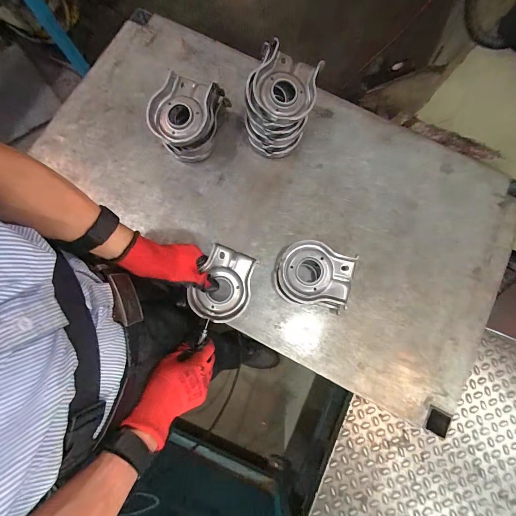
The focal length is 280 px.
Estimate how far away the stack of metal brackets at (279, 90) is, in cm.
50.3
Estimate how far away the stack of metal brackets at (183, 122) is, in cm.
52.2
